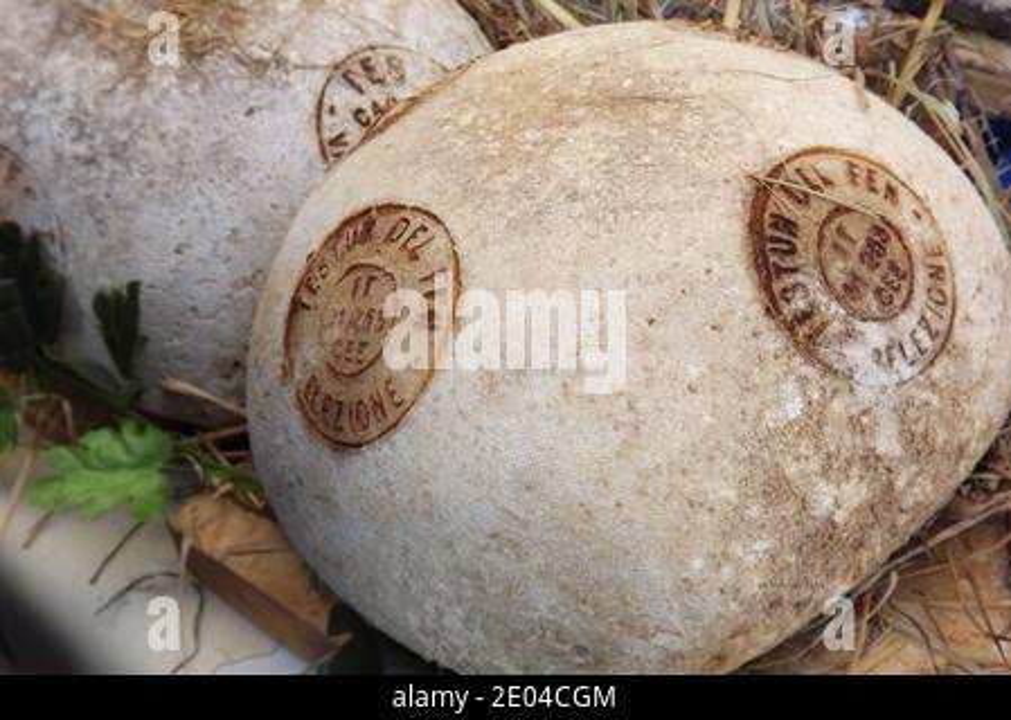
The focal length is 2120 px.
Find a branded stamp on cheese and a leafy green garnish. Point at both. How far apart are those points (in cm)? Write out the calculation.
Branded stamp on cheese: pixel (365, 320), depth ≈ 64.9 cm
Leafy green garnish: pixel (109, 473), depth ≈ 73.8 cm
Gap in the image plane ≈ 10.9 cm
Depth gap = 73.8 - 64.9 = 8.9 cm
Straight-line distance = √(gap in the image plane² + depth gap²) = √(10.9² + 8.9²) = 14.1 cm
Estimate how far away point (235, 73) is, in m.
0.763
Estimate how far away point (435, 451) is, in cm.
63.3
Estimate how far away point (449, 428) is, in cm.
63.1
